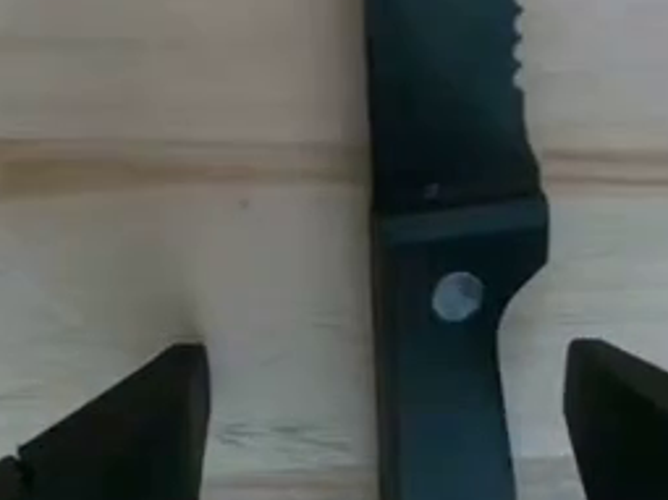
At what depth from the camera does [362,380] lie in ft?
0.339

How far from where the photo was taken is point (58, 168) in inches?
3.37

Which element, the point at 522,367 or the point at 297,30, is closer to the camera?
the point at 297,30

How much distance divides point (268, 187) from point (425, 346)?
0.084 ft

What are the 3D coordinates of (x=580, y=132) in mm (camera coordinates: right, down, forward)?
(27, -13, 94)

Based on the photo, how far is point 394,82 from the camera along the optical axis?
3.41 inches

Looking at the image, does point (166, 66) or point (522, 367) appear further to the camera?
point (522, 367)

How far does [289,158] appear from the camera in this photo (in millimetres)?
90

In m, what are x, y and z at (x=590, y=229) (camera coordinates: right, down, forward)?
(0.029, -0.002, 0.099)

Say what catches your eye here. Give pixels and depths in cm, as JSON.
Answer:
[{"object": "black-handled serrated knife", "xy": [444, 268], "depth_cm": 9.4}]

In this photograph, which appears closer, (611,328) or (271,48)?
(271,48)

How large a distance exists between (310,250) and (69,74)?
0.032 meters

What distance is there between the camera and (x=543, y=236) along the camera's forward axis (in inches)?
3.75

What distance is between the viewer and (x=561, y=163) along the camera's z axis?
95 millimetres

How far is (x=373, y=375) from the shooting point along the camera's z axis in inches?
4.06

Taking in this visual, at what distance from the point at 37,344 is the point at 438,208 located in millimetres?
47

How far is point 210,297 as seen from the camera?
0.311ft
